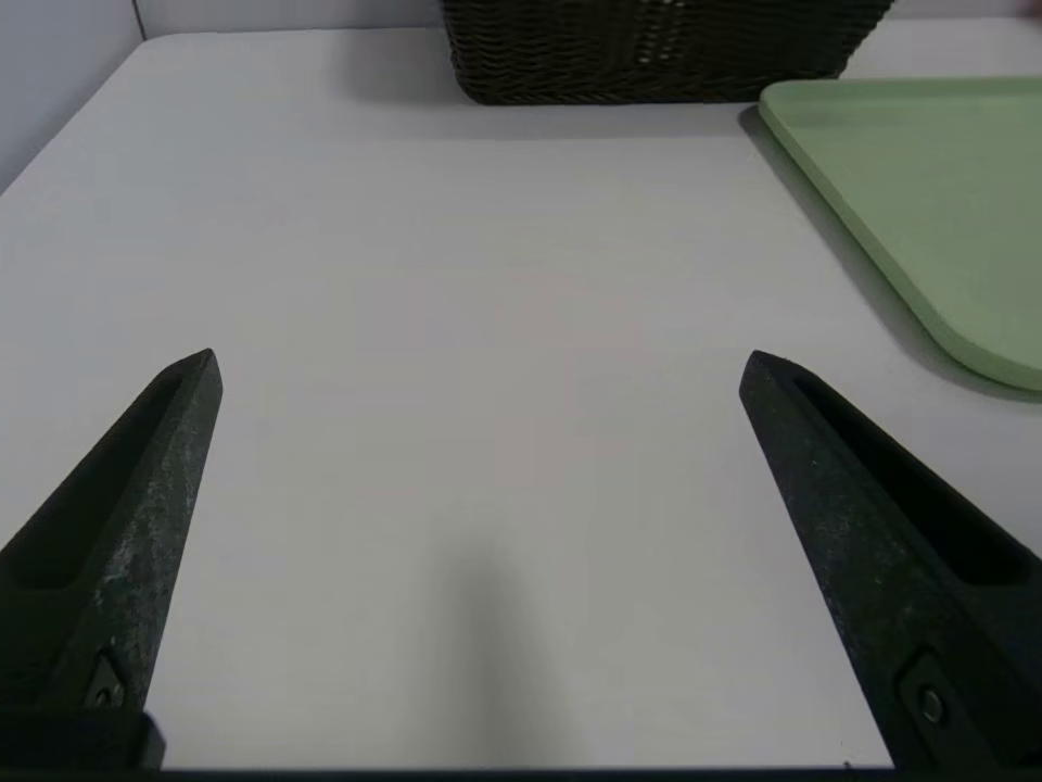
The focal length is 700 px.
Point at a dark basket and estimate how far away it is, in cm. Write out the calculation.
Position in the image: (543, 50)
Edges: (453, 52), (852, 52)
Size in the image = 852 − 453 = 399 px
True size ≈ 23.6 cm
Depth = focal length × true size / size in the image = 700 × 23.6 / 399 = 41.4 cm
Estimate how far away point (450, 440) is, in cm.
24.0
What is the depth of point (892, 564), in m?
0.081
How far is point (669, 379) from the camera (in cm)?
25.5
